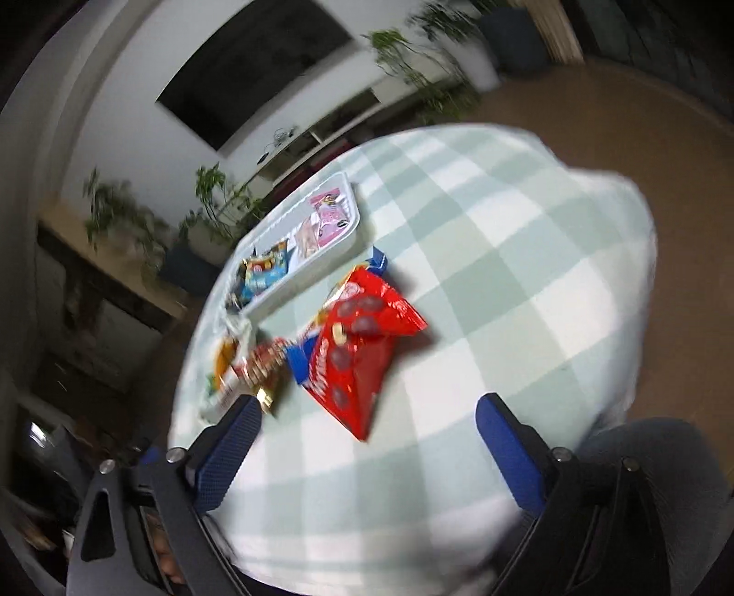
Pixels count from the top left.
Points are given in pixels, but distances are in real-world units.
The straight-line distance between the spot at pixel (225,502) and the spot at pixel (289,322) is 0.237 meters.
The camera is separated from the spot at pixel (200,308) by 2.257 meters.
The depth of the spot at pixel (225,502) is 0.246 meters.
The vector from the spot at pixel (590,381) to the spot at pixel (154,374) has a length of 3.545 meters.
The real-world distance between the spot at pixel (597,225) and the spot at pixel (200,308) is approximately 2.712 meters.
